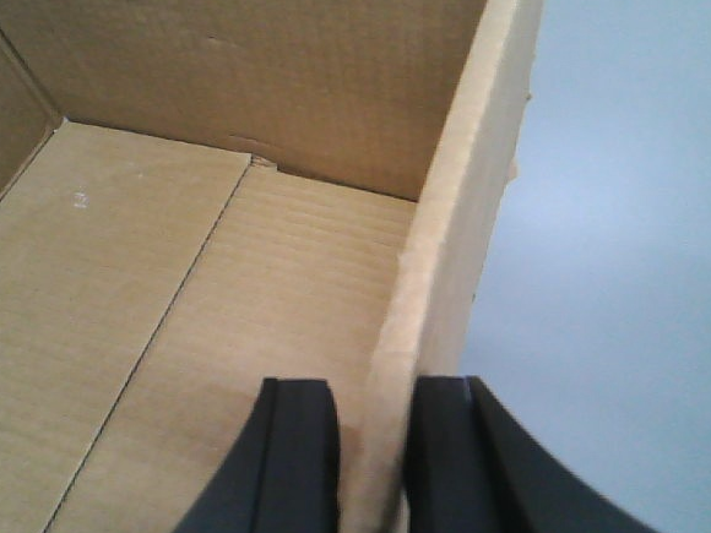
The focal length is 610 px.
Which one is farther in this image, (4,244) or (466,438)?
(4,244)

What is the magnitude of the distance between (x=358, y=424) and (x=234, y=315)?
86 millimetres

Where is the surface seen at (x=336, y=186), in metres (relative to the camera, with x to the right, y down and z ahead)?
(-0.011, -0.047, 0.354)

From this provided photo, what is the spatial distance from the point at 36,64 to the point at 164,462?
242 millimetres

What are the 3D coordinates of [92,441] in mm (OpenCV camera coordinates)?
(-125, 83, 294)

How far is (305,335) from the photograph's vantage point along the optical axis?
0.31 m

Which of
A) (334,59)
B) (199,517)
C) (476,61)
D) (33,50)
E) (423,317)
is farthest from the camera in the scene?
(33,50)

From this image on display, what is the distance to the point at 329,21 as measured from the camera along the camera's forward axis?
0.26 metres

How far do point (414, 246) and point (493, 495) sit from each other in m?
0.04

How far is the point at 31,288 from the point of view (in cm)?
34.1

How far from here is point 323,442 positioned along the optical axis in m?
0.09

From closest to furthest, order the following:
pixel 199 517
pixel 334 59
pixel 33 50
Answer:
1. pixel 199 517
2. pixel 334 59
3. pixel 33 50

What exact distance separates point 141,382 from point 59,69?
19.2 centimetres

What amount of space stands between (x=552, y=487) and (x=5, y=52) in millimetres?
381

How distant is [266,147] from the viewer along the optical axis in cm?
35.7

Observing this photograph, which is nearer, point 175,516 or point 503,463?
point 503,463

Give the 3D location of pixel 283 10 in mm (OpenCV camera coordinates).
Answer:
(-31, -110, 260)

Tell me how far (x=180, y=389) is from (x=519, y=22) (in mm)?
237

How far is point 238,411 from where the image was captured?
29.1 cm

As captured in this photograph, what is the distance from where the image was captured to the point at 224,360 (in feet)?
1.00

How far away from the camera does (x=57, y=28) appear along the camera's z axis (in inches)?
12.76

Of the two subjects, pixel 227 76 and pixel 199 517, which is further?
pixel 227 76

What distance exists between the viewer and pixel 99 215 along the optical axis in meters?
0.36
